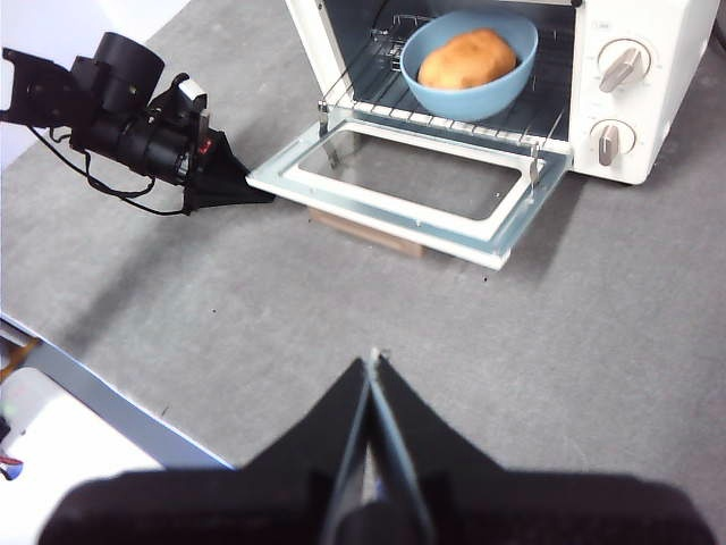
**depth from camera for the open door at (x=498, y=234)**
The camera is 45.0cm from the open door at (x=498, y=234).

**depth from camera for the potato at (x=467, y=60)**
The camera is 44.5cm from the potato at (x=467, y=60).

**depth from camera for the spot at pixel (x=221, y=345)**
The camera is 51.7cm from the spot at pixel (x=221, y=345).

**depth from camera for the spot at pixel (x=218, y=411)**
The camera is 47.7cm from the spot at pixel (x=218, y=411).

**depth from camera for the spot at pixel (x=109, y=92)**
The camera is 48.9cm from the spot at pixel (x=109, y=92).

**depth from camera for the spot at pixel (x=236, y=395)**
The camera is 48.2cm from the spot at pixel (x=236, y=395).

